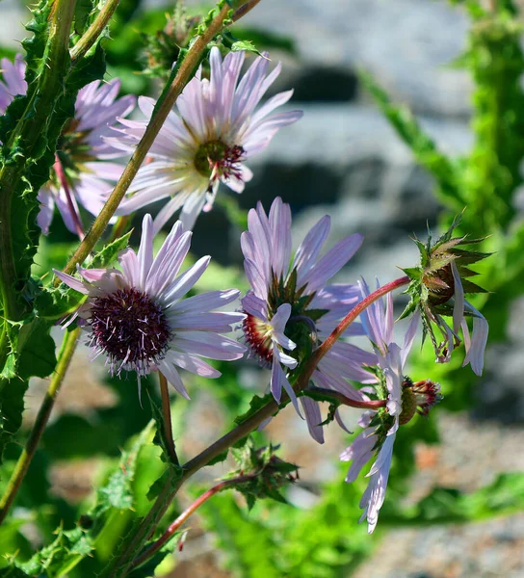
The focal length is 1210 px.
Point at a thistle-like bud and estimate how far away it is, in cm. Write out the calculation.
Position in the image: (448, 296)
Edges: (440, 238), (477, 373)
Size in pixels = √((477 - 440)² + (373 - 238)²) = 140 px
Actual size ≈ 4.6 cm
Depth = focal length × actual size / size in pixels = 1210 × 4.6 / 140 = 39.8 cm
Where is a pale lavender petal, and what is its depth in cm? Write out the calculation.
Position in the image: (377, 487)
Edges: (369, 533), (392, 435)
Size in pixels = √((392 - 369)² + (533 - 435)²) = 101 px
Actual size ≈ 3.3 cm
Depth = focal length × actual size / size in pixels = 1210 × 3.3 / 101 = 39.5 cm
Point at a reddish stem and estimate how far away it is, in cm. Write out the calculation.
Position in the image: (186, 516)
Edges: (132, 564), (252, 476)
Size in pixels = √((252 - 132)² + (564 - 476)²) = 149 px
Actual size ≈ 5.2 cm
Depth = focal length × actual size / size in pixels = 1210 × 5.2 / 149 = 42.2 cm
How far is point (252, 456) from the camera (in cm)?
45.4
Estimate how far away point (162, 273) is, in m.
0.405
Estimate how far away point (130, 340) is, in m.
0.411
